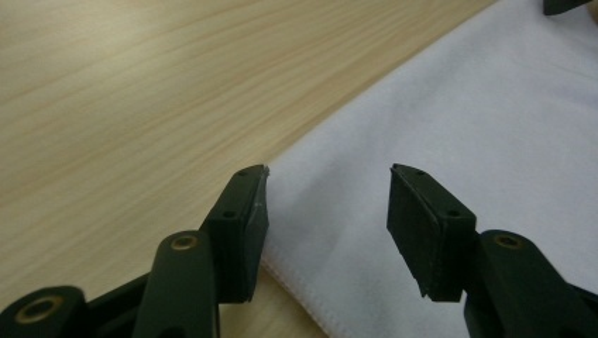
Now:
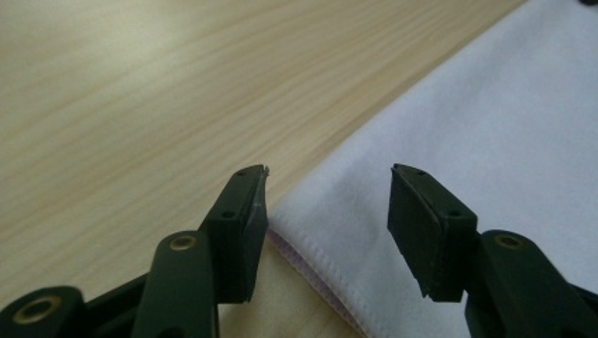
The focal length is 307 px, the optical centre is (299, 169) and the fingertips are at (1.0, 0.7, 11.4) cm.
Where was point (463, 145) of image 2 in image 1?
[419, 142]
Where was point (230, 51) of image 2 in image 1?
[197, 46]
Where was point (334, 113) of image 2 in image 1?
[298, 109]
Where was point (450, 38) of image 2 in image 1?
[413, 41]
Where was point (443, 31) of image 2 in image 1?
[406, 34]
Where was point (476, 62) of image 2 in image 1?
[433, 64]
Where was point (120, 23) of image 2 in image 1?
[84, 14]
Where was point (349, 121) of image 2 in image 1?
[312, 117]
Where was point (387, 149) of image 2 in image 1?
[344, 144]
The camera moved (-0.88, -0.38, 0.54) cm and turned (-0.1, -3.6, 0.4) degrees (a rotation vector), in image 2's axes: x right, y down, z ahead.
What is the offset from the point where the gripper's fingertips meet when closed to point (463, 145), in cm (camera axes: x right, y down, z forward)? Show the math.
In image 1: (419, 142)
Lens distortion: small
With the camera's turn undone = (419, 142) rotated by (0.1, 3.6, -0.4) degrees = (442, 140)
Parallax in x = 442 − 463 = -21 px
Pixels from centre = 442 − 299 = 143 px
Depth = (focal length × move right − pixels from centre × move ahead) ÷ parallax = (307 × (-0.88) − 143 × 0.54) ÷ (-21) = (-270.16 − 77.22) ÷ (-21) = -347.38 ÷ (-21) = 16.5 cm
Right of the camera = (x − centre x) × depth ÷ focal length = (463 − 299) × 16.5 ÷ 307 = 8.8 cm
Down from the camera = (y − centre y) × depth ÷ focal length = (145 − 169) × 16.5 ÷ 307 = -1.3 cm
From the fingertips = (right, down, depth) − fingertips = (8.8, -1.3, 16.5) − (1.0, 0.7, 11.4) = (7.8, -2.0, 5.1) cm
Between the fingers? no
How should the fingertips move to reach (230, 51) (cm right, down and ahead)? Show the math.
In image 1: (197, 46)
Lens distortion: small
With the camera's turn undone = (197, 46) rotated by (0.1, 3.6, -0.4) degrees = (217, 48)
Parallax in x = 217 − 230 = -13 px
Pixels from centre = 217 − 299 = -82 px
Depth = (focal length × move right − pixels from centre × move ahead) ÷ parallax = (307 × (-0.88) − (-82) × 0.54) ÷ (-13) = (-270.16 − (-44.28)) ÷ (-13) = -225.88 ÷ (-13) = 17.4 cm
Right of the camera = (x − centre x) × depth ÷ focal length = (230 − 299) × 17.4 ÷ 307 = -3.9 cm
Down from the camera = (y − centre y) × depth ÷ focal length = (51 − 169) × 17.4 ÷ 307 = -6.7 cm
From the fingertips = (right, down, depth) − fingertips = (-3.9, -6.7, 17.4) − (1.0, 0.7, 11.4) = (-4.9, -7.4, 6.0) cm
Between the fingers? no
